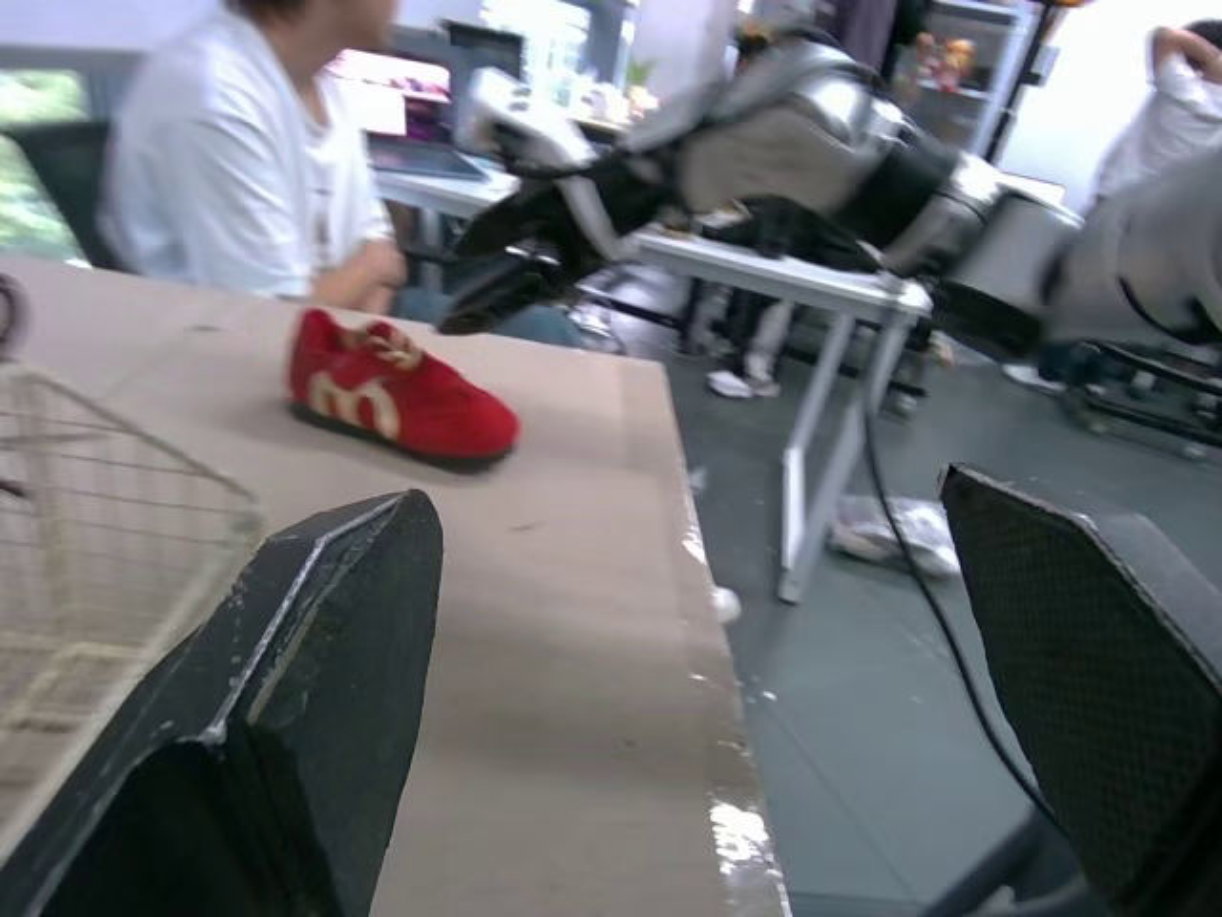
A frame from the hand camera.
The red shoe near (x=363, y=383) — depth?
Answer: About 466 mm
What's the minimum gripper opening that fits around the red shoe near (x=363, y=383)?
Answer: About 61 mm
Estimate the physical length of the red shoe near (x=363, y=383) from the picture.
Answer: About 149 mm
